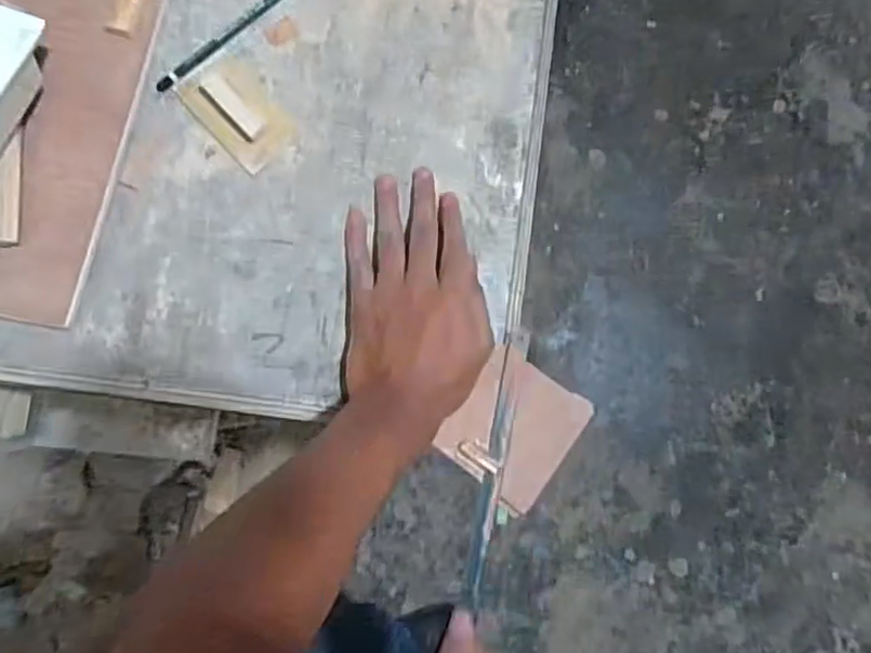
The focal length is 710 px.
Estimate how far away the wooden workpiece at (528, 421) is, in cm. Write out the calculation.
Edges: (576, 393), (498, 505)
True size: about 8.9 cm
Size in the image = sqrt((576 - 498)^2 + (505 - 393)^2) = 136 px
Depth = focal length * true size / size in the image = 710 * 8.9 / 136 = 46.5 cm
